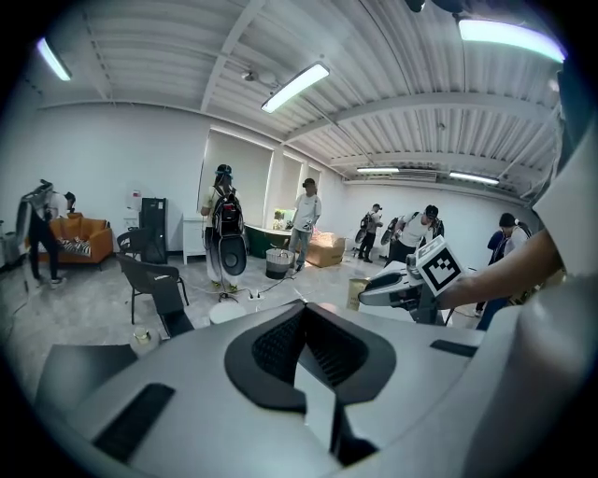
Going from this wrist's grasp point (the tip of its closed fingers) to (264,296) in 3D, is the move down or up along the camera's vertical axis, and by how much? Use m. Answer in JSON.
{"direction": "down", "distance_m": 0.730}

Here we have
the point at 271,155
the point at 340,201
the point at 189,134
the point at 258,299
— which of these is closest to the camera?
the point at 258,299

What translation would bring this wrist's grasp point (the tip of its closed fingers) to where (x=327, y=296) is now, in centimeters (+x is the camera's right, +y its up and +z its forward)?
(38.5, -83.4, 180.4)

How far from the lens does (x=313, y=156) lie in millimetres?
3668

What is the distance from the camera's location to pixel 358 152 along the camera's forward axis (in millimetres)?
3286

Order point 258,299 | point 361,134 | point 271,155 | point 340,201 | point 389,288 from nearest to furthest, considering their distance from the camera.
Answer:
point 389,288
point 258,299
point 361,134
point 271,155
point 340,201

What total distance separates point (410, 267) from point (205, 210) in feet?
5.75

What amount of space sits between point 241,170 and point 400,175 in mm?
4231

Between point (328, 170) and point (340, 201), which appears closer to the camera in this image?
point (328, 170)

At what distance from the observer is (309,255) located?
3.17m

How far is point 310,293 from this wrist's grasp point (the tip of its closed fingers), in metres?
1.99

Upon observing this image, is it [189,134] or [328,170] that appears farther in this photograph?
[328,170]

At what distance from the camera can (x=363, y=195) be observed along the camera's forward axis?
4.52m

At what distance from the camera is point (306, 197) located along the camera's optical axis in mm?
2333

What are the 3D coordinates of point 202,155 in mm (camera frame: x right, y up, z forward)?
(-1841, 1501, 2136)

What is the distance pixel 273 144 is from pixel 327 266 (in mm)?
3204

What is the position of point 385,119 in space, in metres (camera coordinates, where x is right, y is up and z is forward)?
(1.459, 1.973, 1.792)

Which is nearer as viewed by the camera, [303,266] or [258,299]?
[258,299]

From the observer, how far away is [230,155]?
100.21 inches

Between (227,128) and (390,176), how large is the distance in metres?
4.47

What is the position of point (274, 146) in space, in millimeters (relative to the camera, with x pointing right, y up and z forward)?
(-637, 2191, 3110)

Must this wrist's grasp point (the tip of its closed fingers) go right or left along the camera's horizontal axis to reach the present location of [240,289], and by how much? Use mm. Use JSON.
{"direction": "left", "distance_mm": 794}

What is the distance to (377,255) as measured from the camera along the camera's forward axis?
4.16 m

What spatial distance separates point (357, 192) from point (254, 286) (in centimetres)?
447.1

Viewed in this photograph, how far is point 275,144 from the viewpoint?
311.9 cm

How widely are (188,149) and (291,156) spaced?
2493mm

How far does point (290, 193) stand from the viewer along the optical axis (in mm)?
3835
